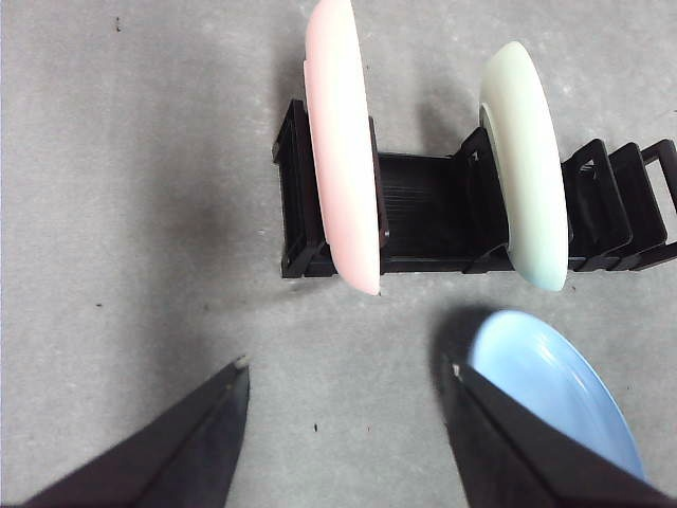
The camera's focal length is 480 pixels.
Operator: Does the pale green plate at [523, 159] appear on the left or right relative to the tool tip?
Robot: right
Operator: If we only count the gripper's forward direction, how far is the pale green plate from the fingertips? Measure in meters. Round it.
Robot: 0.21
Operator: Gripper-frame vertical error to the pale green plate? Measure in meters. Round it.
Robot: up by 0.02
